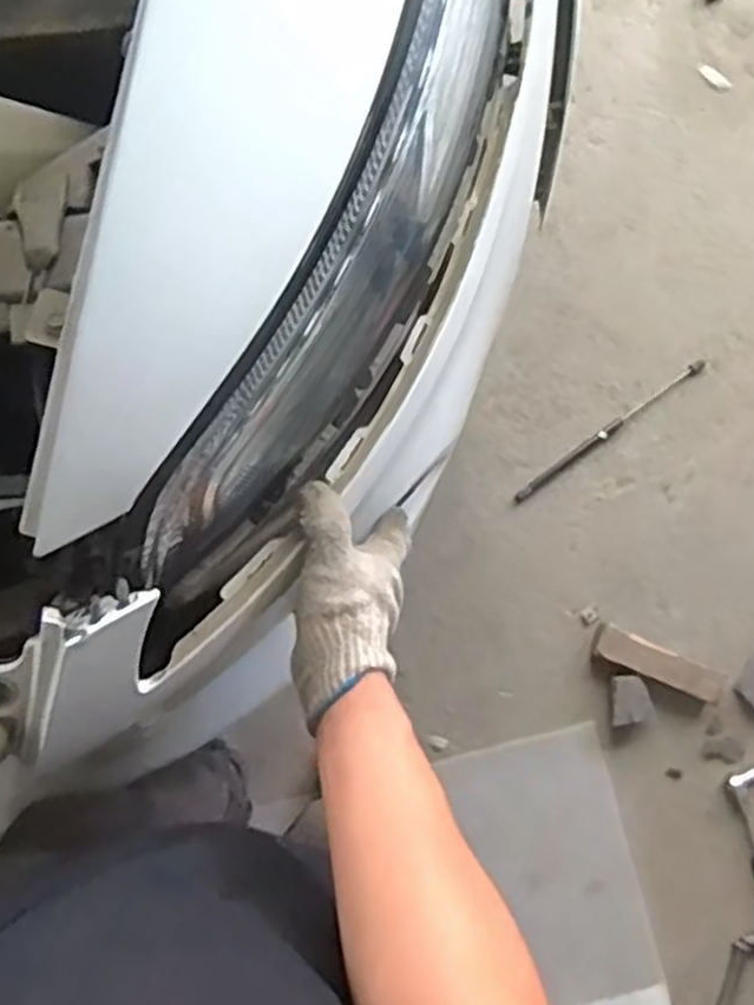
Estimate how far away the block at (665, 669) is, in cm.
124.8
